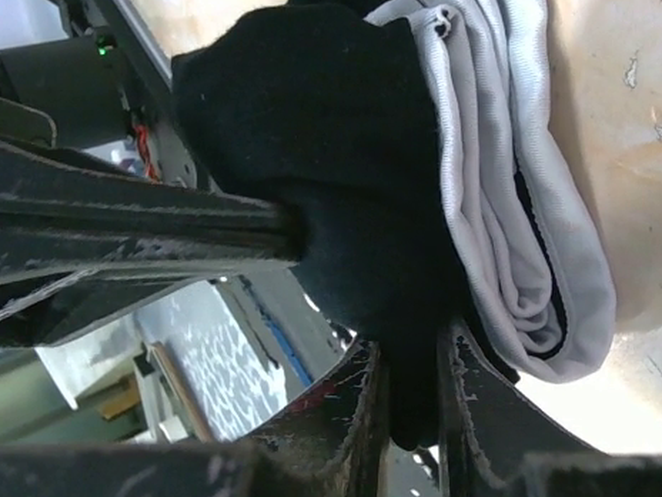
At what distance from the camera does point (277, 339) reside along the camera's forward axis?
0.338 meters

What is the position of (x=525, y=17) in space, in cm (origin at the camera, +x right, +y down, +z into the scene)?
(3.8, -4.5, 11.5)

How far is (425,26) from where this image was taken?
12.0cm

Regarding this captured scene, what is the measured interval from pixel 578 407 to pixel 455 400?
79 millimetres

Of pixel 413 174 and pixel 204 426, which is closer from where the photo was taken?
pixel 413 174

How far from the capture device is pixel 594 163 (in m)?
0.119

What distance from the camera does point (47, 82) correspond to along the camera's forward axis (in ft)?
1.175

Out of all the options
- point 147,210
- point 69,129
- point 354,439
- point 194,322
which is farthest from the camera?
point 194,322

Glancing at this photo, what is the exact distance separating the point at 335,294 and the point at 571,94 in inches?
2.46

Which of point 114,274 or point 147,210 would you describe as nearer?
point 147,210

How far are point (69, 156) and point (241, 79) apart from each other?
0.066 metres

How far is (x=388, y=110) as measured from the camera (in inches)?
4.83

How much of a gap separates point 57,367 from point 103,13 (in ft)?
1.614

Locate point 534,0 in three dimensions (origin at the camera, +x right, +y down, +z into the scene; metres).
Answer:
(0.039, -0.048, 0.113)

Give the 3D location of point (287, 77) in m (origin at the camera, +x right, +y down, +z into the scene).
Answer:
(-0.008, -0.033, 0.123)

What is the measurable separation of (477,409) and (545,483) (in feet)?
0.168

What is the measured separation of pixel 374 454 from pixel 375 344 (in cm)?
2.7

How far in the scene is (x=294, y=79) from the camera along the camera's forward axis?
12.3 cm

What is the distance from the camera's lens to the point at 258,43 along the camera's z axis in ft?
0.406

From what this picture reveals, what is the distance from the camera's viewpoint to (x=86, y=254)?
0.382 feet

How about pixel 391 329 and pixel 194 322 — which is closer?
pixel 391 329

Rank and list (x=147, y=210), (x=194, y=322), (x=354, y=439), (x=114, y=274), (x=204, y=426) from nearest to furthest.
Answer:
(x=354, y=439), (x=147, y=210), (x=114, y=274), (x=194, y=322), (x=204, y=426)

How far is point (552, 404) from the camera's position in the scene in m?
0.161
